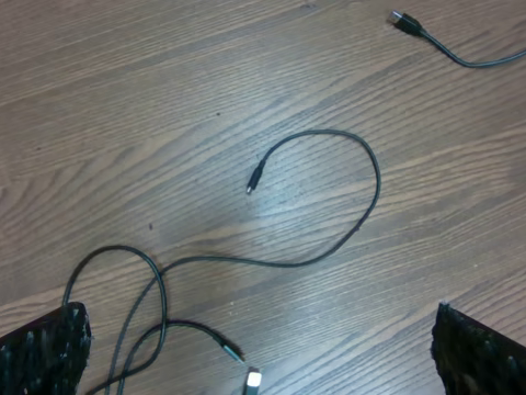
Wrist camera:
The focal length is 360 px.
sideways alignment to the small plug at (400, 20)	16 centimetres right
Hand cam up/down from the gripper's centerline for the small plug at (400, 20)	up
